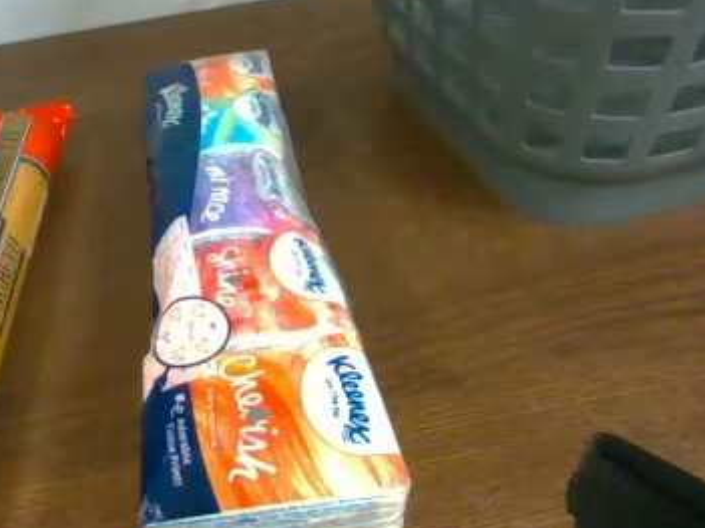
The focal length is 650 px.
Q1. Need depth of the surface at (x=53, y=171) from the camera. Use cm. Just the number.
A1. 34.3

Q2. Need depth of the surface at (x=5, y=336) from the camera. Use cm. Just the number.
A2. 25.6

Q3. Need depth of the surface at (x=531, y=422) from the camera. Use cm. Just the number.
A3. 25.8

